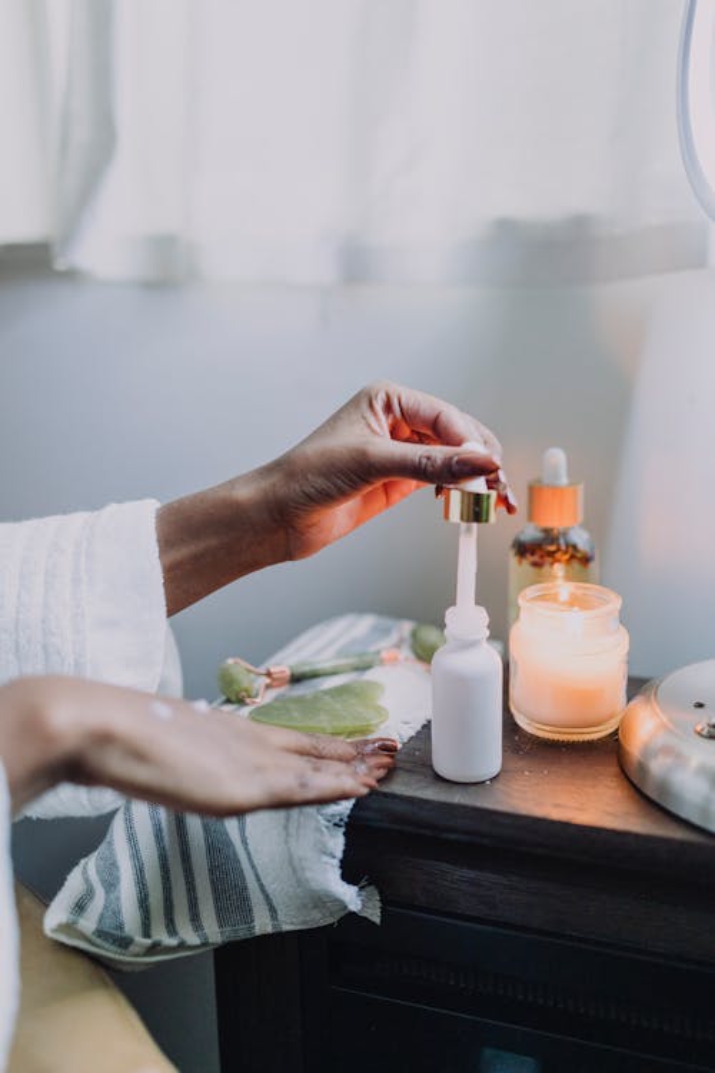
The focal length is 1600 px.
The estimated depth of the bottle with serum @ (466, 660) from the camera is 718 mm.
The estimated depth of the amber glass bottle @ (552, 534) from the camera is 858 mm.
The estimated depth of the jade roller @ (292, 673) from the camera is 867 mm.
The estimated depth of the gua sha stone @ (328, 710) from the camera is 793 mm.
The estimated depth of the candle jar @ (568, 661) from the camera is 744 mm.
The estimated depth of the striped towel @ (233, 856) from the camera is 737 mm.
